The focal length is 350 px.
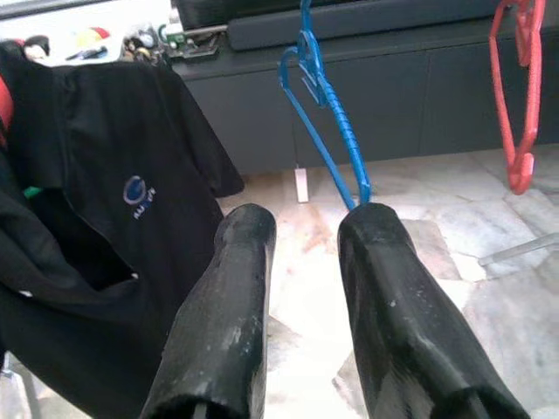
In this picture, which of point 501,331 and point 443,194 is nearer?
point 501,331

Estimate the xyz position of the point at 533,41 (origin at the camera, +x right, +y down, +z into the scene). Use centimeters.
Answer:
(20.7, -13.9, 28.1)

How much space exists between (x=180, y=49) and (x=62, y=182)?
0.867 metres

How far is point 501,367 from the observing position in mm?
761

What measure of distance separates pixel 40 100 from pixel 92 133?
0.175 ft

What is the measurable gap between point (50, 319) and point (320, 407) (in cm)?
61.1

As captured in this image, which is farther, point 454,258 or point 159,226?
point 454,258

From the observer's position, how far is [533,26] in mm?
282

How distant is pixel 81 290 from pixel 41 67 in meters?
0.209

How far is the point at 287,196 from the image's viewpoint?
4.256ft

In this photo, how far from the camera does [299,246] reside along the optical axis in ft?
3.599

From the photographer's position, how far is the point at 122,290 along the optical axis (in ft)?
1.331

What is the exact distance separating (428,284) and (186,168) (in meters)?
0.471

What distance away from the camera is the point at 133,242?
433 millimetres

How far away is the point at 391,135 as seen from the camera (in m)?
0.985

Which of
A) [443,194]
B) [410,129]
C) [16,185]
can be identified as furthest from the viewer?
[443,194]

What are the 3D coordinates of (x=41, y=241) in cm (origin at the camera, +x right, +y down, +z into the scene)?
(-20.9, 2.5, 30.7)

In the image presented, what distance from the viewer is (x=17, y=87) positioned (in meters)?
0.299

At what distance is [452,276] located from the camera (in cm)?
94.9

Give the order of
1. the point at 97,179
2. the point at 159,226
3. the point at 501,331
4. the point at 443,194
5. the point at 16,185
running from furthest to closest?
the point at 443,194
the point at 501,331
the point at 159,226
the point at 97,179
the point at 16,185

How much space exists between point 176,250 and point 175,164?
124 mm

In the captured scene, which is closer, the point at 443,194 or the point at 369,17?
the point at 369,17

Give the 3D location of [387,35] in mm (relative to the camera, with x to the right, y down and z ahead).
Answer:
(285, -466, 911)
